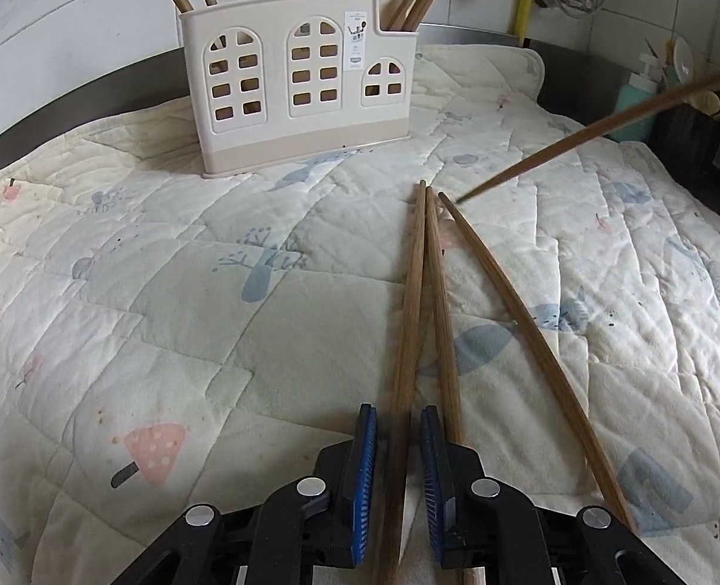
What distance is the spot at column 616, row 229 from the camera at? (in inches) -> 8.5 in.
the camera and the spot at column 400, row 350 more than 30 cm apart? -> No.
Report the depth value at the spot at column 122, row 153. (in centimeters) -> 29.6 cm.
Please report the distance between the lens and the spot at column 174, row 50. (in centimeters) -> 27.4 cm.
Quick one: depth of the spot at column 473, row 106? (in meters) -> 0.419 m.
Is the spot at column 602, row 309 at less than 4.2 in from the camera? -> No.
